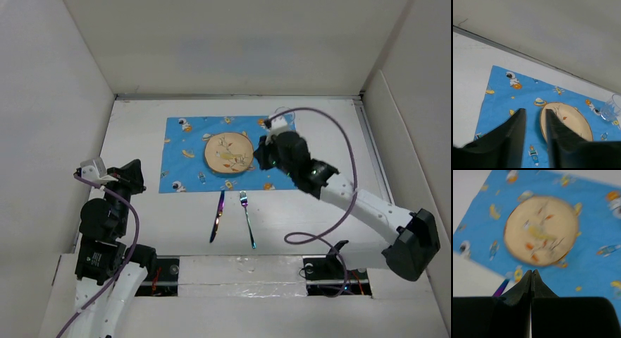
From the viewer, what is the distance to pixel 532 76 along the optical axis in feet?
2.296

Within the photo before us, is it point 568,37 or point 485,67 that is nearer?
point 485,67

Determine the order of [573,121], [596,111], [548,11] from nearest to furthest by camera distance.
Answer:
[573,121] < [548,11] < [596,111]

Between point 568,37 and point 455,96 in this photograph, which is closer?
point 455,96

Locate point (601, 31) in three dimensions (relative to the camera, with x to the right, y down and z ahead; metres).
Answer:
(0.257, -0.211, 0.710)

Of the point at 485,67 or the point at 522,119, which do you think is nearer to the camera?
the point at 522,119

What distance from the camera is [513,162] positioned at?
0.324ft

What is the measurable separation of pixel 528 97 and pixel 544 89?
92 millimetres

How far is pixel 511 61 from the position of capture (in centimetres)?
70.2

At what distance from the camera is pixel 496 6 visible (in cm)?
64.8

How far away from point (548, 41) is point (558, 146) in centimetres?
70.4

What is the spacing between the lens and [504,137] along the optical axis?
0.277 feet

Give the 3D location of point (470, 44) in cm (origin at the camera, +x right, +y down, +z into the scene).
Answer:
(-24.7, -14.6, 66.7)

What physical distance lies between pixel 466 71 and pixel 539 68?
29.8 cm

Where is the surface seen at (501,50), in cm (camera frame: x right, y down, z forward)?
(-14.3, -13.3, 72.4)

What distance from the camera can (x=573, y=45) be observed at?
75.6 centimetres

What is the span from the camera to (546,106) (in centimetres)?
59.2

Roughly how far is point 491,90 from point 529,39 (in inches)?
11.41

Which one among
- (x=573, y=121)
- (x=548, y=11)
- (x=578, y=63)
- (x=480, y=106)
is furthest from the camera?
(x=578, y=63)

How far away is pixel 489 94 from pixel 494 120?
9.2 cm

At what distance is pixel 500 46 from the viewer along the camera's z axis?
73.8cm

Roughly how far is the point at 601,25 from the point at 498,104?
0.493m

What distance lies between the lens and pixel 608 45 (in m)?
0.755
